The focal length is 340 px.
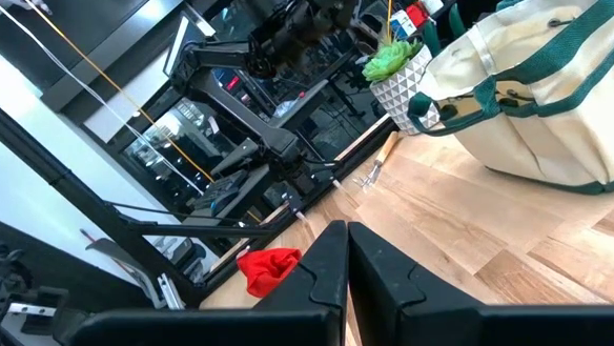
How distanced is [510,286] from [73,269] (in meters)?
3.738

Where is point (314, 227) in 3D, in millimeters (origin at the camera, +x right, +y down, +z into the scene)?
(16, 106, 663)

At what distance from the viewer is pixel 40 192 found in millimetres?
3472

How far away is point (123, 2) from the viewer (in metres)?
3.252

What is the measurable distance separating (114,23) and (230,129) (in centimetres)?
331.6

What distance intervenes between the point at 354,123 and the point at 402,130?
8.692 ft

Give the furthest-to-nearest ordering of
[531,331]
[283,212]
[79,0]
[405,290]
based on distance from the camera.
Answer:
[79,0], [283,212], [405,290], [531,331]

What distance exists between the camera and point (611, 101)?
0.261m

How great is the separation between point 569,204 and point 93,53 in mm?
3974

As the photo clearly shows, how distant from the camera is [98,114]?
356.5 cm

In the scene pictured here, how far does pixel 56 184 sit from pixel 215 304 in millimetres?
399

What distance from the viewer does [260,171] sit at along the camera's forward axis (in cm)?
125.2

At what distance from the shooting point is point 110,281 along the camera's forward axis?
129.69 inches

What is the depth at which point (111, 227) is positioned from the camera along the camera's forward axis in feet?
2.402

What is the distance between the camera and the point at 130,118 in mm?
3565

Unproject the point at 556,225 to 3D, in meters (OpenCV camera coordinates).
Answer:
(0.217, 0.046, 0.286)

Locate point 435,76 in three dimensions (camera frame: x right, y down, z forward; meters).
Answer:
(0.152, -0.114, 0.398)

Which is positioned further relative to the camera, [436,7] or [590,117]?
[436,7]

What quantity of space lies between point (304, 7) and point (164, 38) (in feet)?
11.263

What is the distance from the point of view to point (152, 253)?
0.765 meters

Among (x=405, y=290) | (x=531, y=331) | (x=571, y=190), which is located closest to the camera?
(x=531, y=331)

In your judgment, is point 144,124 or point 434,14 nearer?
point 434,14

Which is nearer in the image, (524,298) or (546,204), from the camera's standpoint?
(524,298)
